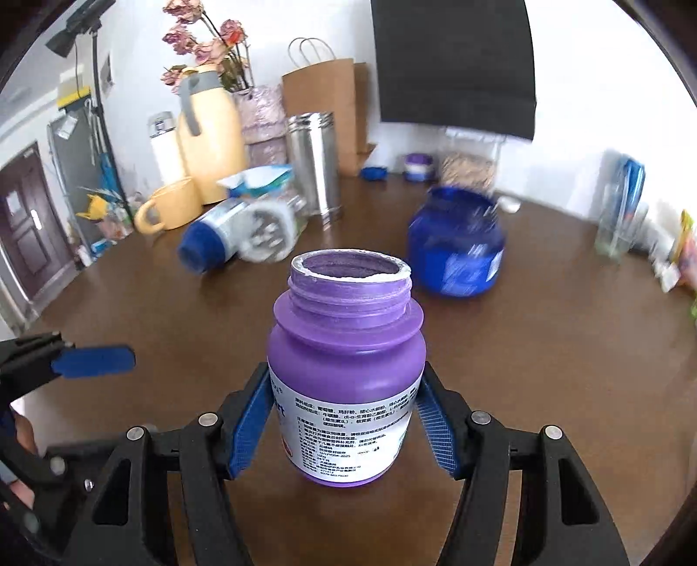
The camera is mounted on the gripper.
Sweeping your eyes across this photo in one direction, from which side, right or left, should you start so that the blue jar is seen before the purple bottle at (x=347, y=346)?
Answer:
Right
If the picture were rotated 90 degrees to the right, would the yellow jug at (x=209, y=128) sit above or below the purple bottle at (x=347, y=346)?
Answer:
Above
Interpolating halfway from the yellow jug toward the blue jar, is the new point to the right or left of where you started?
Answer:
Right
